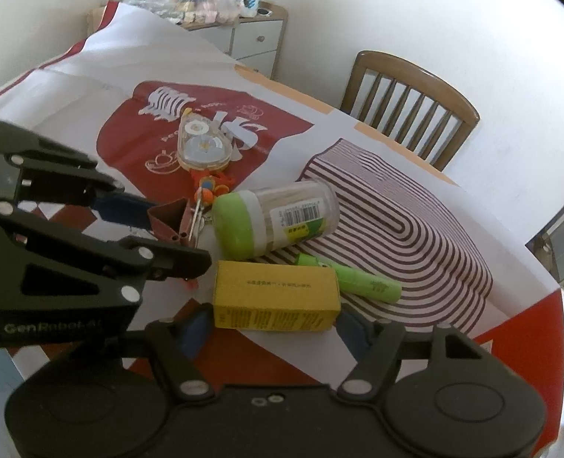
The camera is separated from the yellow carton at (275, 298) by 15 cm.
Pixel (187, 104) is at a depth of 28 cm.
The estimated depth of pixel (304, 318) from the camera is 15 cm.
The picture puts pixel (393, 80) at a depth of 79 cm.
